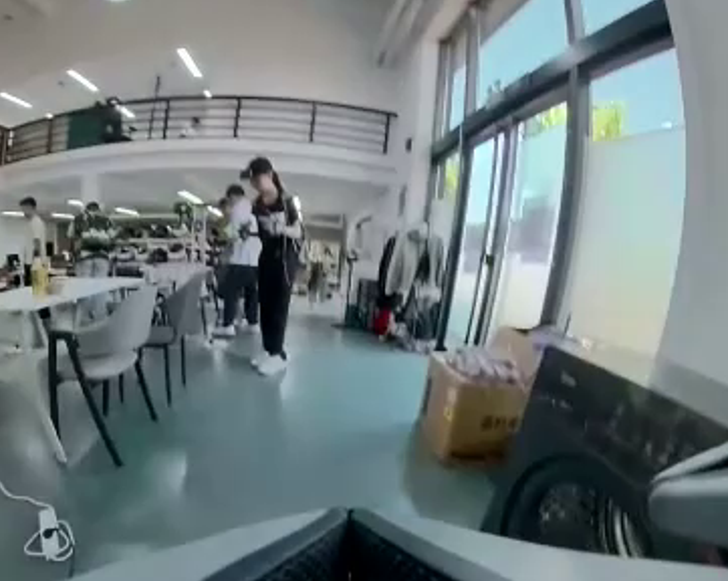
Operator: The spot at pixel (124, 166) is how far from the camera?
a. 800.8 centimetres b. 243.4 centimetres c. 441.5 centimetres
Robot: c.
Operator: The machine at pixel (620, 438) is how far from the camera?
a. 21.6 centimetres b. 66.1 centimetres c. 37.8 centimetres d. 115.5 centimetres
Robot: c.
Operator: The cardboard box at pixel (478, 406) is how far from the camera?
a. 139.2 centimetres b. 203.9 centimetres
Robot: a.
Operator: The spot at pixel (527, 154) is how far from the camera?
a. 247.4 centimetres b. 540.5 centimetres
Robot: a.
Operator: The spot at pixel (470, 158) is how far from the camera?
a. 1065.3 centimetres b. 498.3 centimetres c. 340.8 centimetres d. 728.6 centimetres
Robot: c.
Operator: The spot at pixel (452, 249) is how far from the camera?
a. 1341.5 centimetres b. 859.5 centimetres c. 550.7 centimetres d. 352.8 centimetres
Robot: d.
